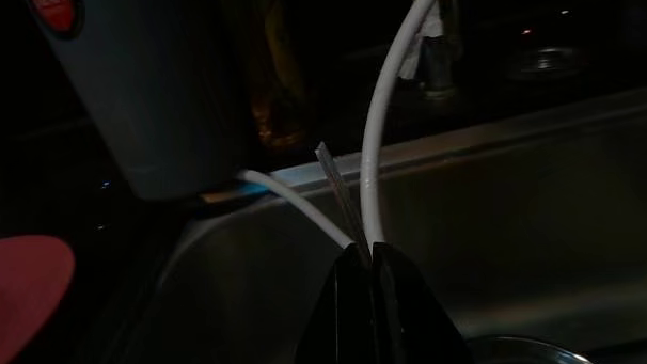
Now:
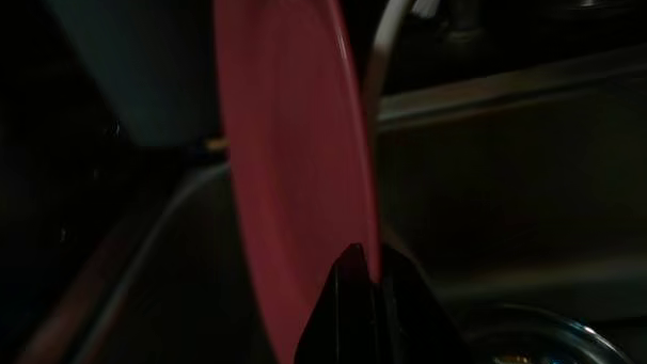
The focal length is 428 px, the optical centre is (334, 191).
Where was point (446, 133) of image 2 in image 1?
[431, 180]
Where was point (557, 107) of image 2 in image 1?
[527, 154]
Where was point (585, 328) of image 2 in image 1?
[575, 356]
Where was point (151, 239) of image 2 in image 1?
[157, 288]
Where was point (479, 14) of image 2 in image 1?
[452, 75]
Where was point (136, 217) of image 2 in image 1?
[142, 266]
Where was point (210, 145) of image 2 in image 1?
[208, 199]
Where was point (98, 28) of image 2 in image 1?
[114, 90]
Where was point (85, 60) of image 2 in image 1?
[97, 119]
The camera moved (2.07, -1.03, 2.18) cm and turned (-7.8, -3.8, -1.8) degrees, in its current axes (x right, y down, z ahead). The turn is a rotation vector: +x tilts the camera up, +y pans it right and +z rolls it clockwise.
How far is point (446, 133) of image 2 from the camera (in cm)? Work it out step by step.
Same point in image 1: (431, 180)
Lens distortion: small
Without the rotation = (431, 180) rotated by (7.8, 3.8, 1.8) degrees = (464, 124)
Parallax in x = 464 - 446 = 18 px
Pixels from centre = 464 - 334 = 130 px
Depth = (focal length * move right - pixels from centre * move ahead) / parallax = (428 * 2.07 - 130 * 2.18) / 18 = (885.96 - 283.4) / 18 = 602.56 / 18 = 33.5 cm
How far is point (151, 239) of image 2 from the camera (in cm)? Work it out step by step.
Same point in image 1: (157, 288)
Lens distortion: small
Without the rotation = (157, 288) rotated by (7.8, 3.8, 1.8) degrees = (191, 222)
Parallax in x = 191 - 151 = 40 px
Pixels from centre = 191 - 334 = -143 px
Depth = (focal length * move right - pixels from centre * move ahead) / parallax = (428 * 2.07 - (-143) * 2.18) / 40 = (885.96 - (-311.74)) / 40 = 1197.7 / 40 = 29.9 cm
